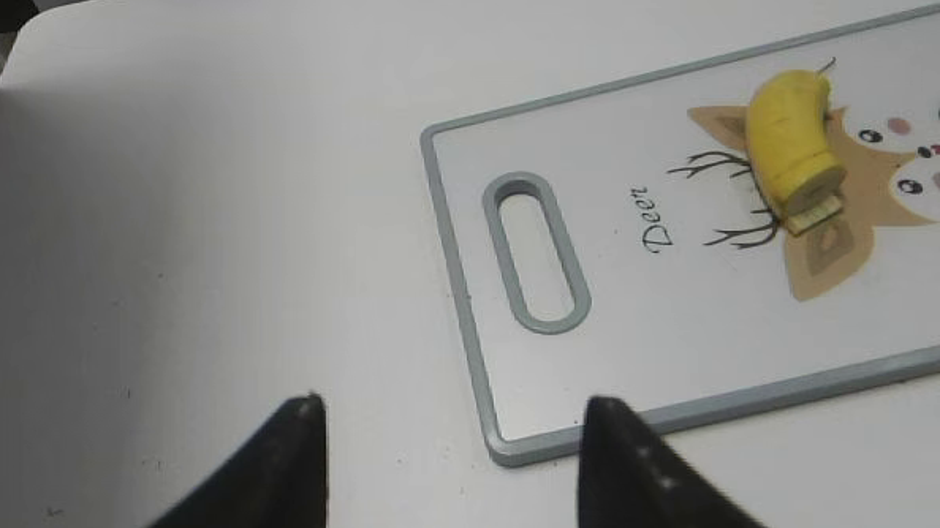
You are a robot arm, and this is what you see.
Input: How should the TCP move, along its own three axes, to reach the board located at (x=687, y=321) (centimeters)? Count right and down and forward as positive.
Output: [+11.4, +8.8, +23.1]
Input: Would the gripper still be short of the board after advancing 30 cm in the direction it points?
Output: No.
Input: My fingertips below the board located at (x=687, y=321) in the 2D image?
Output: Yes.
